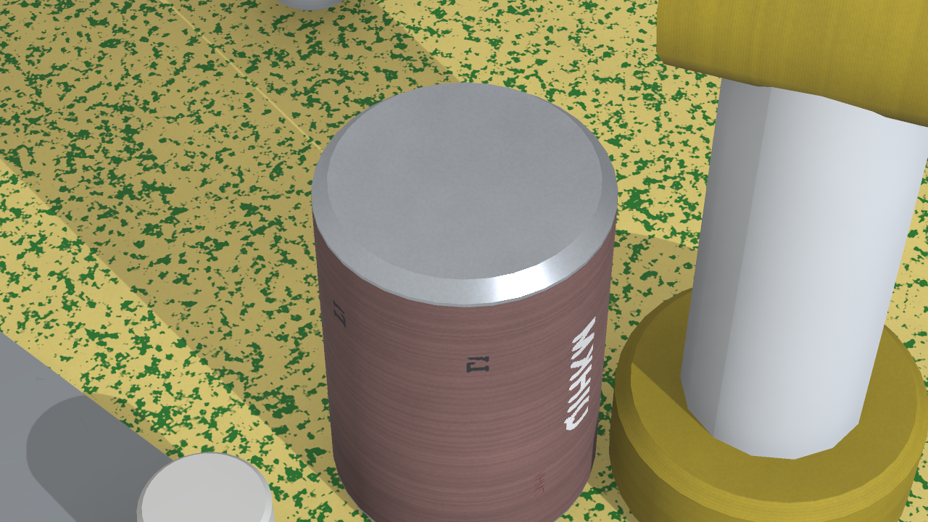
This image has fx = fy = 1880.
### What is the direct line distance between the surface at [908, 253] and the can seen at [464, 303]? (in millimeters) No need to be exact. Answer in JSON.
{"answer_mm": 206}

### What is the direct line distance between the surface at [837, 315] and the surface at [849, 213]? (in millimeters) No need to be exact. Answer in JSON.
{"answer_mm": 36}

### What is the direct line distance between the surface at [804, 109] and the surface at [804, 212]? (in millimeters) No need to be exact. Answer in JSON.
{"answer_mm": 30}

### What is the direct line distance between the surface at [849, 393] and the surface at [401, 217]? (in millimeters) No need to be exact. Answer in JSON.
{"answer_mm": 125}

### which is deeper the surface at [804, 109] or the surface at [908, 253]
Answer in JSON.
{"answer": "surface at [908, 253]"}

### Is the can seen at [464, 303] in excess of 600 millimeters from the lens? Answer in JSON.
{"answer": false}

